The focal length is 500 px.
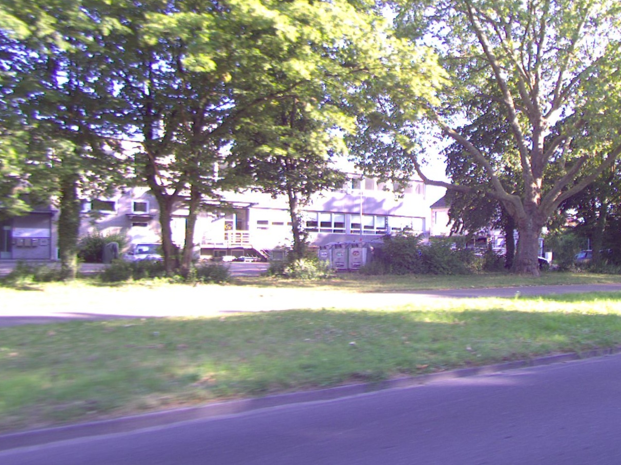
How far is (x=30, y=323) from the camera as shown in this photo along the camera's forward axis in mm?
8062

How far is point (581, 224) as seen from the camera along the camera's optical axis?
2862 cm

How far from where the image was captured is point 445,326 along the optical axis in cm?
796

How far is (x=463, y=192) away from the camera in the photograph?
24.0 m

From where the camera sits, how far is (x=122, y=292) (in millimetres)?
13611

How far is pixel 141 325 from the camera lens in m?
7.80

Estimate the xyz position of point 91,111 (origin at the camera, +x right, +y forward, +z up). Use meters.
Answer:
(-6.29, 15.67, 3.39)

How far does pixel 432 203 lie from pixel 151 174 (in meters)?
45.7

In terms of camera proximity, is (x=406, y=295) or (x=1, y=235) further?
(x=1, y=235)

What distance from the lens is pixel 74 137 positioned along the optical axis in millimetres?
16560

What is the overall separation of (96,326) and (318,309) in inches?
145

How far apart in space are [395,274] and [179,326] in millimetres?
14337

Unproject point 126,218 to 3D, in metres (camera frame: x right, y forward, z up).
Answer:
(-12.24, 36.01, 0.87)

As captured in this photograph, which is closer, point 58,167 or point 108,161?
point 58,167

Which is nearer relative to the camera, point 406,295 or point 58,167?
point 406,295

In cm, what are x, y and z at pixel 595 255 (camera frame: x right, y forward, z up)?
(1671, 2776, -127)

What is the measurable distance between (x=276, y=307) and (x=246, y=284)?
21.2 feet

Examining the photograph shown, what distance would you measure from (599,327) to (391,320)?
351 cm

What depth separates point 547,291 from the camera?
44.3 feet

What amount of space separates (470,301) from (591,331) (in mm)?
3256

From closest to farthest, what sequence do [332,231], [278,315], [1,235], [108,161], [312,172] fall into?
[278,315] → [108,161] → [312,172] → [1,235] → [332,231]

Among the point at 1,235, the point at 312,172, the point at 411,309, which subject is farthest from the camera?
the point at 1,235

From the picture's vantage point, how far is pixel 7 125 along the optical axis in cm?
1394
